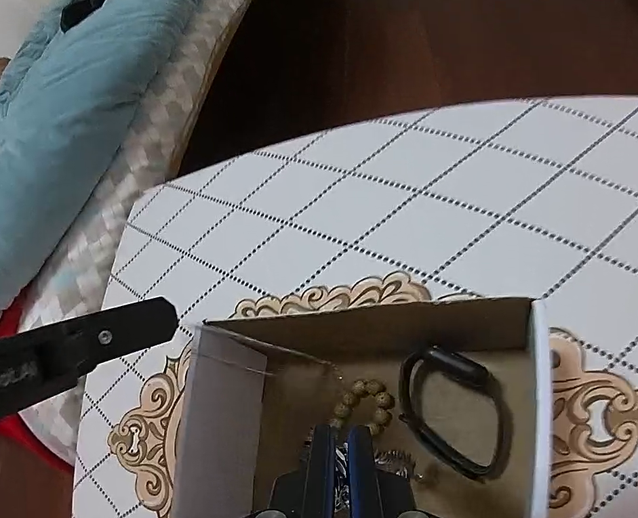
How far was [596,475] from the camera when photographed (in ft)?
0.530

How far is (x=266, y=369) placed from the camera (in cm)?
27.5

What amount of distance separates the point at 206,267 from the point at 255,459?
0.170m

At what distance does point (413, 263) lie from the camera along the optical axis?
0.268 meters

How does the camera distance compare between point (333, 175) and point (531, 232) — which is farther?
point (333, 175)

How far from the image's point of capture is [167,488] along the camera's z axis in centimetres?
27.2

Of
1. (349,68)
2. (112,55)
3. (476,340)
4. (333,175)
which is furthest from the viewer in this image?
(349,68)

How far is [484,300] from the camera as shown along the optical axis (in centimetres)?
16.6

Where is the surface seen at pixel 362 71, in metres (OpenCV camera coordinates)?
(0.116, -0.543, 1.111)

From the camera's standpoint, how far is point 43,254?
1.423 feet

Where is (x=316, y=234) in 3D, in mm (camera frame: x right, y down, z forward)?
(-2, -18, 314)

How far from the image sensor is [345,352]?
244 millimetres

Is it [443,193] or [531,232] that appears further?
[443,193]

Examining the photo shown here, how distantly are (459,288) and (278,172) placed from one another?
0.194 meters

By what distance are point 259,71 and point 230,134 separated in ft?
0.986

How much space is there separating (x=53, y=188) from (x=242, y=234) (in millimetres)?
276

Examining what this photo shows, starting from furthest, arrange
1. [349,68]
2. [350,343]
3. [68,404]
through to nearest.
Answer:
[349,68] → [68,404] → [350,343]

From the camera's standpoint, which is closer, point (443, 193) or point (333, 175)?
point (443, 193)

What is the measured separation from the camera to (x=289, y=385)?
26.3 cm

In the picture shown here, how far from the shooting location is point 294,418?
0.825 feet

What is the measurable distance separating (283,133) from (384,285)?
36.71 inches

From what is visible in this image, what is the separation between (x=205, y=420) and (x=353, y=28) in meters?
1.363

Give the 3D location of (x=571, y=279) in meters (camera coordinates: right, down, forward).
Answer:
(0.149, 0.007, 0.217)
